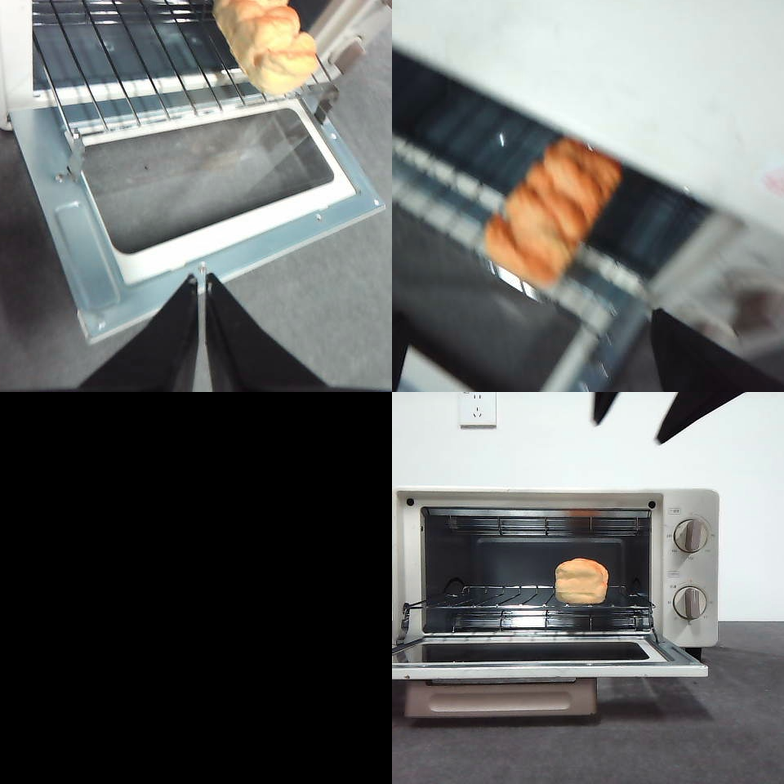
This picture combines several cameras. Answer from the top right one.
the bread located at (551, 212) offset from the jaw tips along pointing direction (meters) = 0.143
L/R of the bread located at (551, 212) w.r.t. gripper = right
